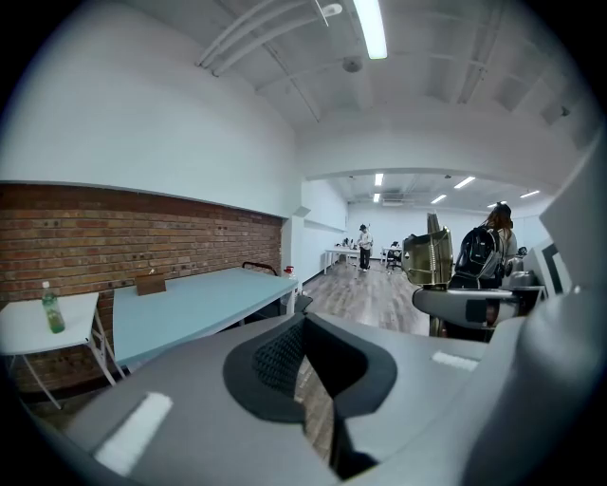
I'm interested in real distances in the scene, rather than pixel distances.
As the crow flies, the spot at (349, 311) to the spot at (414, 178) is 16.1 feet.
As the crow flies, the spot at (316, 212) to the spot at (398, 179) is 11.7 feet.
As the crow flies, the spot at (417, 149) to the spot at (315, 211) is 7.2 feet.
Comparing the spot at (417, 149) with the spot at (398, 179), the object at greater depth is the spot at (398, 179).
From the viewpoint of this photo, the spot at (315, 211) is 10.2 feet away.
The camera sees the spot at (349, 311) at a depth of 6.5 feet.
